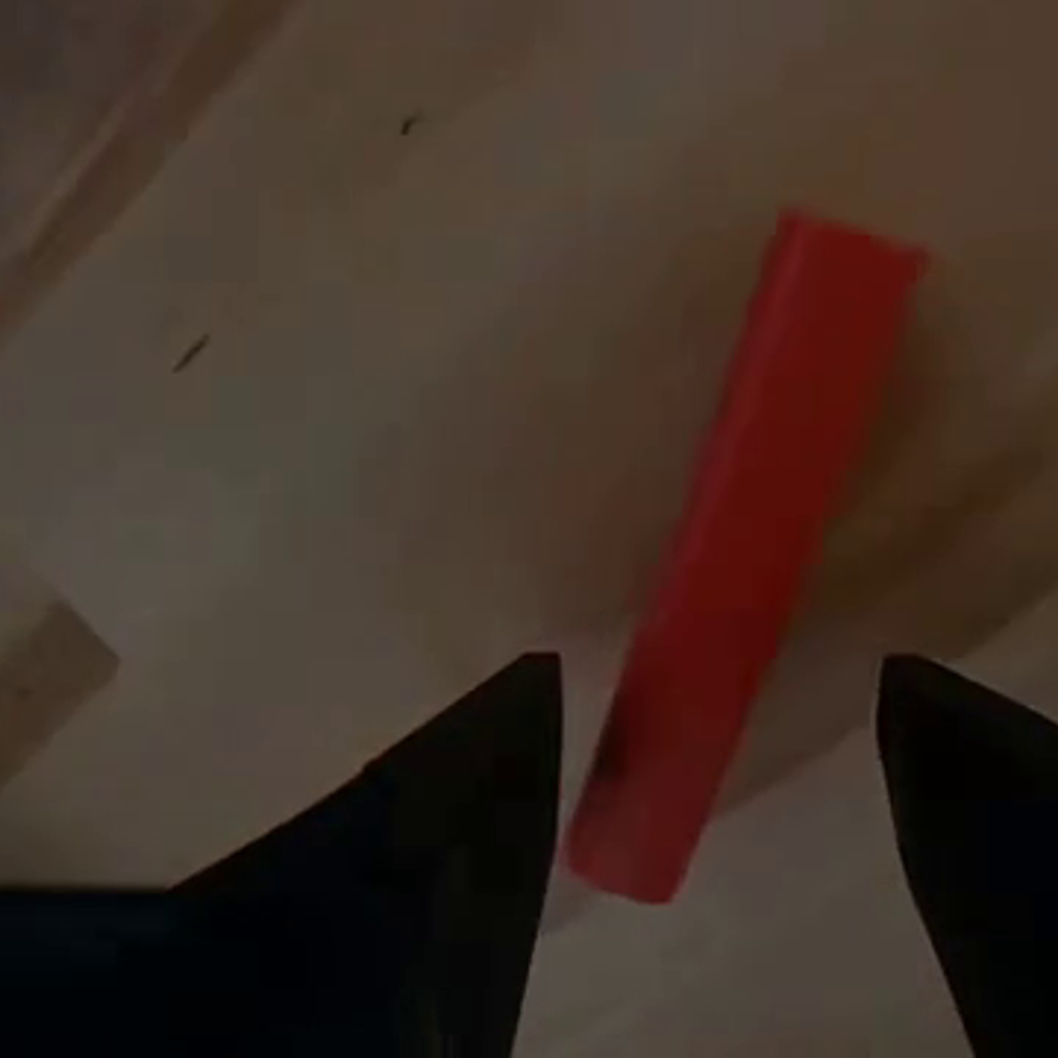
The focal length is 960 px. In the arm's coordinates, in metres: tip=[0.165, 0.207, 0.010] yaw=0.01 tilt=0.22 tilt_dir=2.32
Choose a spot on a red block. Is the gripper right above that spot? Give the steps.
Red block: pixel (721, 589)
Where the gripper would land: (729, 704)
Offset right in the image: about -0.001 m
Offset up in the image: about 0.015 m
Image right, in the arm's axes = (cos(yaw), sin(yaw)) = (cos(0.01), sin(0.01)) = (1.000, 0.010)
Image up, in the arm's axes = (-sin(yaw), cos(yaw)) = (-0.010, 1.000)
Move = offset right * image right + offset up * image up = -0.001 * (1.000, 0.010) + 0.015 * (-0.010, 1.000) = (-0.001, 0.015) m
Target = tip + move = (0.165, 0.207) + (-0.001, 0.015) = (0.164, 0.222) m
Length of the move = sqrt((-0.001)^2 + 0.015^2) = 0.015 m
Lined up (within 0.02 m)? 0.015 < 0.02, so yes
